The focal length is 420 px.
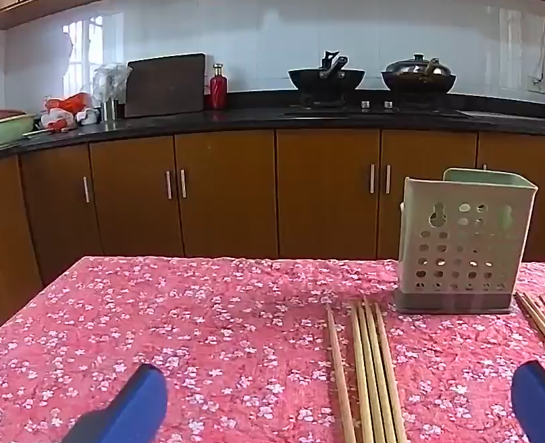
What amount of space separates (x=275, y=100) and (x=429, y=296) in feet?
5.580

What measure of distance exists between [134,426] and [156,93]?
6.717 feet

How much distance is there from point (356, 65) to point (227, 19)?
2.208ft

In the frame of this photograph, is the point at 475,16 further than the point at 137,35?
No

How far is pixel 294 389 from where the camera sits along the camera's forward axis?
306 millimetres

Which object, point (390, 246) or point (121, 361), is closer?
point (121, 361)

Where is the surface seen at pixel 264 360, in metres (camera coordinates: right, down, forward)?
(-0.009, 0.119, 0.346)

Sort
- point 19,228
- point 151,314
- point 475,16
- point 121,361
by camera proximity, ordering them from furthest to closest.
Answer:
point 475,16, point 19,228, point 151,314, point 121,361

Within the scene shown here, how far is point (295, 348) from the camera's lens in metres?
0.362

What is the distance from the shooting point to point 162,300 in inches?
18.10

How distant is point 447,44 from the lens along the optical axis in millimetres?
1803

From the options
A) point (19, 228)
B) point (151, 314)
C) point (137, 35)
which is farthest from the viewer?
point (137, 35)

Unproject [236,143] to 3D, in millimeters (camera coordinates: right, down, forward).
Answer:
(-133, -281, 1482)

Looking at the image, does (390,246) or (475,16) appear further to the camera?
(475,16)

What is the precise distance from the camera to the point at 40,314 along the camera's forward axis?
429 millimetres

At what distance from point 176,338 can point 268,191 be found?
3.824 ft

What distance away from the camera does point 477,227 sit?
1.189ft

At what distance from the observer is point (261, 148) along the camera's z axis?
4.860 ft

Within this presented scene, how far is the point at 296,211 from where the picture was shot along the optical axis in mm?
1542

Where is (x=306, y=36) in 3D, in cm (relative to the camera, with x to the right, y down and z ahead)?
(13.9, -89.7, 187.2)

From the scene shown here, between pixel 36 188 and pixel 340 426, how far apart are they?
1756 mm

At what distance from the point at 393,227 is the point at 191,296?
3.937 feet

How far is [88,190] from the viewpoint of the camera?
158.3cm
